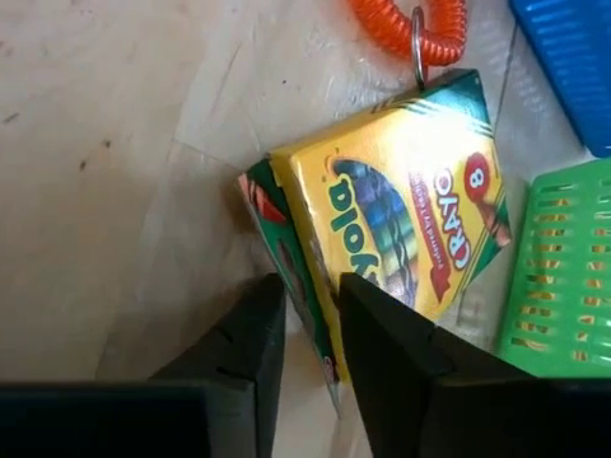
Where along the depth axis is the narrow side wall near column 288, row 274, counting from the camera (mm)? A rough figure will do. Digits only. 104
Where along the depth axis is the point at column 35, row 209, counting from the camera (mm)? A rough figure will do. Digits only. 73
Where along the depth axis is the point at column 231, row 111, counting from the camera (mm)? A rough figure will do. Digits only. 98
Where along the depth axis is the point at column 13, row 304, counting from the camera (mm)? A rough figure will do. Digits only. 71
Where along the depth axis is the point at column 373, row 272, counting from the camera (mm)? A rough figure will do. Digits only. 118
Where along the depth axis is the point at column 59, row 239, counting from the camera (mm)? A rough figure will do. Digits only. 76
